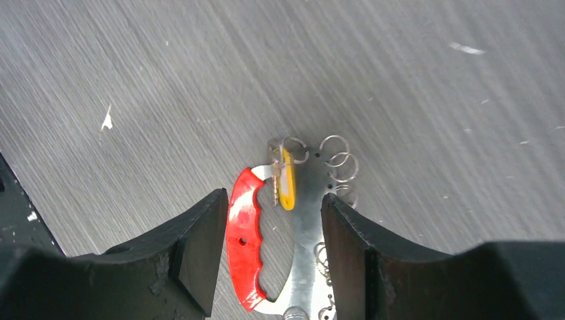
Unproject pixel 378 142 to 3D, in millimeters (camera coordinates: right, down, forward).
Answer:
(78, -17, 226)

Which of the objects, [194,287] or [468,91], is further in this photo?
[468,91]

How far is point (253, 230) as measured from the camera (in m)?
0.234

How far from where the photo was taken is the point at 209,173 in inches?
9.37

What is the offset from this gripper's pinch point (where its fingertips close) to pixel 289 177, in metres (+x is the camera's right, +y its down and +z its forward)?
(0.011, -0.007, 0.067)

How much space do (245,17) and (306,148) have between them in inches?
4.53

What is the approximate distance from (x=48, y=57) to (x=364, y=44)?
263mm

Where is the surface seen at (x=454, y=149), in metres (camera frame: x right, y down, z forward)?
(0.136, -0.011, 0.222)

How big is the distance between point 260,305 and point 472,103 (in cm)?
23.3

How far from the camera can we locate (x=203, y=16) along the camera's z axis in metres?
0.230

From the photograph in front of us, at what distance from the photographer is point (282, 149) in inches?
8.67

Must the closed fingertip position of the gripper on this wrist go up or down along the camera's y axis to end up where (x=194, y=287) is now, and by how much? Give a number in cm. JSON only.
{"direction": "down", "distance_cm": 2.2}

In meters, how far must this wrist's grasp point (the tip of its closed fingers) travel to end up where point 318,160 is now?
0.091

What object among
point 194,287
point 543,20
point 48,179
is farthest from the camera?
point 48,179

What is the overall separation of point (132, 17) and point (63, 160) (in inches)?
5.31

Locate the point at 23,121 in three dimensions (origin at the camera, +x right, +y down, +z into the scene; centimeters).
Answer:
(-22.2, -3.6, 24.7)

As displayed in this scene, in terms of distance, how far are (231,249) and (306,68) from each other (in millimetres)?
158

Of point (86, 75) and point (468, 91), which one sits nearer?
point (468, 91)

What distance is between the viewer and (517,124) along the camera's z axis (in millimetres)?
218

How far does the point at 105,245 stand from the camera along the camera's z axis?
0.249m

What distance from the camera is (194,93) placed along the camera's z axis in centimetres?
23.5

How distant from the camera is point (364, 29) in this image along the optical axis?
222mm

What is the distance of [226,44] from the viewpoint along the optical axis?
23.0 cm

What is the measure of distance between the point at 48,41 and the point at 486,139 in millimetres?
366

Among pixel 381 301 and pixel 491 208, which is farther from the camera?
pixel 491 208

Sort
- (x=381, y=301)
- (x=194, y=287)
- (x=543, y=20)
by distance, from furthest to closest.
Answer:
1. (x=543, y=20)
2. (x=194, y=287)
3. (x=381, y=301)

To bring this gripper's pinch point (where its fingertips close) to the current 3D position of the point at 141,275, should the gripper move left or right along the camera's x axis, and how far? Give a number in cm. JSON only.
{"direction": "left", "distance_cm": 2.4}
